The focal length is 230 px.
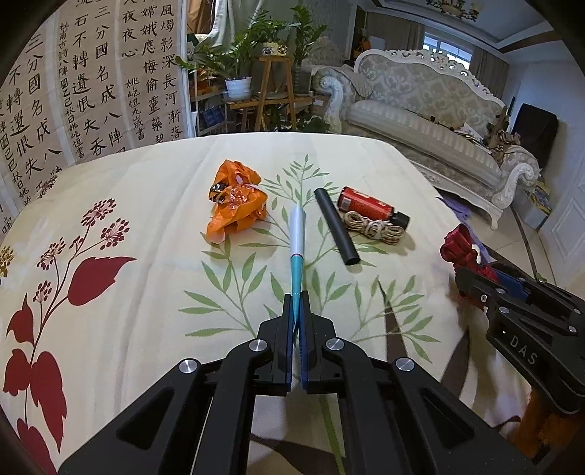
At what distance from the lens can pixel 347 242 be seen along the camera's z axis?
0.585ft

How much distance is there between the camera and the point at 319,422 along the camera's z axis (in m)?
0.096

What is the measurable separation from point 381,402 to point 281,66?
4.776ft

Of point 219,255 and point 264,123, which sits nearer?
point 219,255

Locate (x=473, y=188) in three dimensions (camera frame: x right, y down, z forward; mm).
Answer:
(1299, -418, 1222)

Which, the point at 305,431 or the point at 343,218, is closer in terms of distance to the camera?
the point at 305,431

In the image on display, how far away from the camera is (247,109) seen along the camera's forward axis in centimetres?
127.5

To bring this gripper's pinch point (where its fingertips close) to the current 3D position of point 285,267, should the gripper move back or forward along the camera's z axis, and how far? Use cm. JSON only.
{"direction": "forward", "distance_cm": 3.7}

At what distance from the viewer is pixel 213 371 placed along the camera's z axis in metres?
0.071

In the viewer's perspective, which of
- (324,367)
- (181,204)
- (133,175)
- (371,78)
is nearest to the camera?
(324,367)

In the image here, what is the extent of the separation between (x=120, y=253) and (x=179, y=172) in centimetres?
13.9

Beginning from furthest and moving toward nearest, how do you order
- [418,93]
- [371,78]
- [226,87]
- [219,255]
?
1. [371,78]
2. [418,93]
3. [226,87]
4. [219,255]

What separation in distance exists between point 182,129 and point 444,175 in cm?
169.4

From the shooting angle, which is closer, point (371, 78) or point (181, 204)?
point (181, 204)

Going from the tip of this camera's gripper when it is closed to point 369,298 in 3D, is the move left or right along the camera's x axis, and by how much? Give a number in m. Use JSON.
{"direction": "right", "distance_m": 0.054}

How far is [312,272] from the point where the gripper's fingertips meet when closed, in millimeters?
41

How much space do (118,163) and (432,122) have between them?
177.8cm

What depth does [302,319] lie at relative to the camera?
101 mm

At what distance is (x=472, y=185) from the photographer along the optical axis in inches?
47.79

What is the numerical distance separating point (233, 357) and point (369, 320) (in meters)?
0.103

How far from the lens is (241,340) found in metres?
0.127

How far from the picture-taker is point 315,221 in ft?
0.672

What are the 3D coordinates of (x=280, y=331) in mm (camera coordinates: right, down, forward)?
(-6, 37, 91)

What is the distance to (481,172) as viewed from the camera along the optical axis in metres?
1.093

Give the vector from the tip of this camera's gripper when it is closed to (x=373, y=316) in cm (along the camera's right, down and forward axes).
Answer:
(5.5, 1.4, 1.4)

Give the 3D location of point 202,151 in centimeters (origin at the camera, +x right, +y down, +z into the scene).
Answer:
(-14.0, -14.1, 29.5)

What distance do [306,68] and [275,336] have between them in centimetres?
152.4
